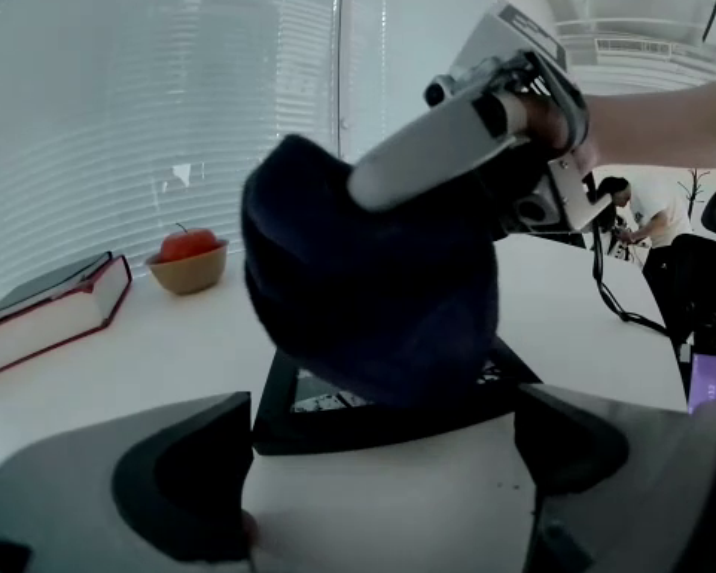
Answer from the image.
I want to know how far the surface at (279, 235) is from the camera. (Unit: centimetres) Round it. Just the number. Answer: 10
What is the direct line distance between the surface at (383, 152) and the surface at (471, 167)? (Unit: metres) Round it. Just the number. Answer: 0.04
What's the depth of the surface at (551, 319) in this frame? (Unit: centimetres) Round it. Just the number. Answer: 18
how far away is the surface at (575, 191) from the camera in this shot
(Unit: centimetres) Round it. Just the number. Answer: 10
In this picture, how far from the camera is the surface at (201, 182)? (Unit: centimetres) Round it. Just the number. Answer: 42
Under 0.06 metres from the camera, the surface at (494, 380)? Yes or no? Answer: No
